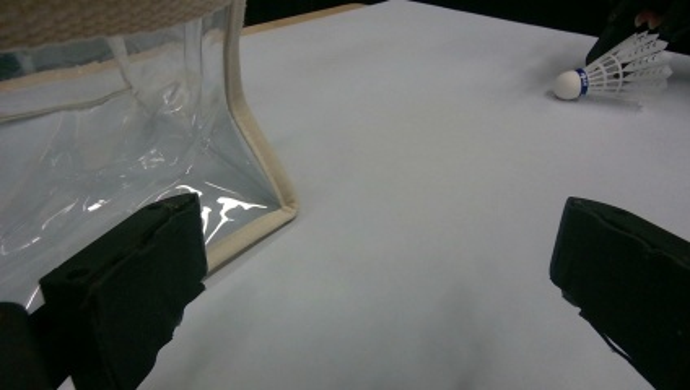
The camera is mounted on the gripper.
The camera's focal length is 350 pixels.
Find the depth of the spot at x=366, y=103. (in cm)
About 31.3 centimeters from the camera.
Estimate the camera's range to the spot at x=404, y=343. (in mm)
Its depth is about 144 millimeters.
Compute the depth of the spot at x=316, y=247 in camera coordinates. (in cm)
About 18.2 centimeters.
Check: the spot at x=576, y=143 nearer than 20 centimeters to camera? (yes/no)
no
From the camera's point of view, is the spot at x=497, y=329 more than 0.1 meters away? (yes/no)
yes
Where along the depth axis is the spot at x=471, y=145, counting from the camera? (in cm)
Maybe 26.3 centimeters.
